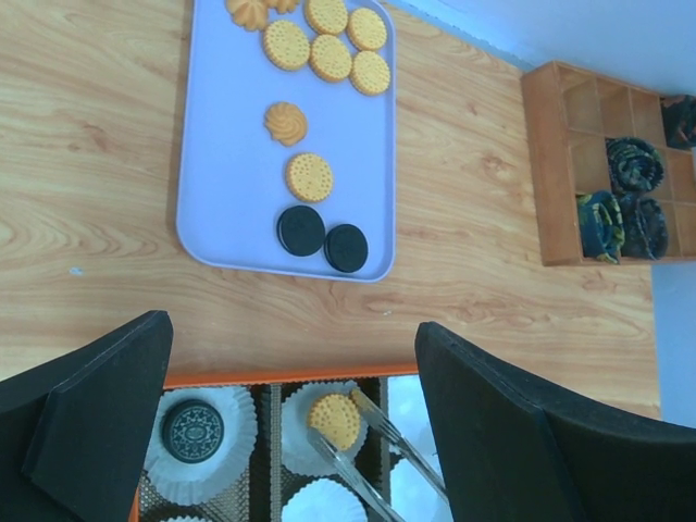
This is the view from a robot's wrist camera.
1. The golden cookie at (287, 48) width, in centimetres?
Maybe 5 cm.
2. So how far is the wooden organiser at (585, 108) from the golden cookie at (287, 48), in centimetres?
They're about 45 cm apart.
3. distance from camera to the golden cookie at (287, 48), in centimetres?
Looks like 44 cm.
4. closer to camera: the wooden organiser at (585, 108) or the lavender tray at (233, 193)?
That would be the lavender tray.
